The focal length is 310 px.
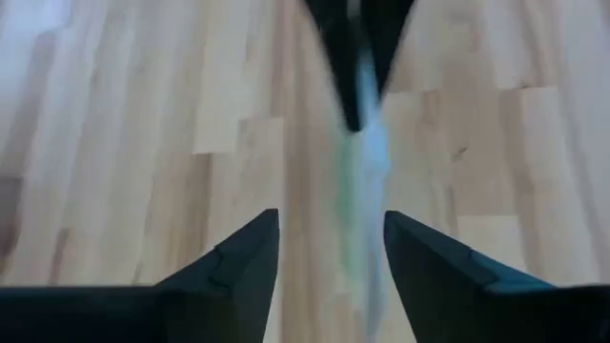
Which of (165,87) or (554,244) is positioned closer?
(554,244)

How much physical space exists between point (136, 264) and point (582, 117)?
38.6 centimetres

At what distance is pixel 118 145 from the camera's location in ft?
1.000

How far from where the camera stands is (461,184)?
241 mm

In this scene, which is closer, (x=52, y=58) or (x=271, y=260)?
(x=271, y=260)

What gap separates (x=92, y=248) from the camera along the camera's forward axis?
28.1cm

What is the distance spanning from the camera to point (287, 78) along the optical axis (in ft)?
0.958

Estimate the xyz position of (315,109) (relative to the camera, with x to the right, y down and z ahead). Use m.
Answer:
(0.007, -0.059, 0.279)

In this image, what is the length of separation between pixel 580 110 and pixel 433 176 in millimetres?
126

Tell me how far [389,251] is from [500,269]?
35mm

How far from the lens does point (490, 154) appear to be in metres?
0.243

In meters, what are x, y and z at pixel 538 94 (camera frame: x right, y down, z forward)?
(0.188, -0.065, 0.249)

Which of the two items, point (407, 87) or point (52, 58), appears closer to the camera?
point (407, 87)

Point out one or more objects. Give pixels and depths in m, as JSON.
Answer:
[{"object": "bag", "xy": [367, 191], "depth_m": 0.252}]

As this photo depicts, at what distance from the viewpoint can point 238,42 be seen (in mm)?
312

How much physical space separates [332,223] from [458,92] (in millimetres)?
154

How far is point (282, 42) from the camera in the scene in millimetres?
304

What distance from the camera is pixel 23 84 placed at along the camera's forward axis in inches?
13.67
